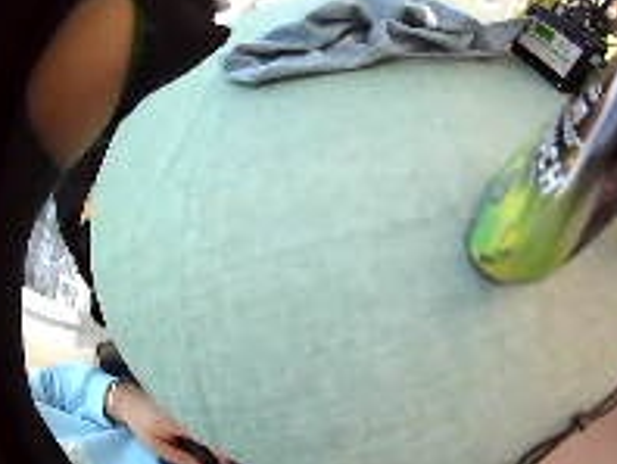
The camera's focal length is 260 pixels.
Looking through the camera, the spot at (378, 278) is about 145 millimeters away.
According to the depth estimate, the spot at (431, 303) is 133 millimeters from the camera.
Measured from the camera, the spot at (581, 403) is 74 millimeters away.
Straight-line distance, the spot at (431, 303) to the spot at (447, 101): 192 millimeters.
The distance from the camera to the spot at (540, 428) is 79 millimeters.
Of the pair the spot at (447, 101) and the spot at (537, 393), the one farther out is the spot at (447, 101).
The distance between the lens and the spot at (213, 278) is 162 millimeters.
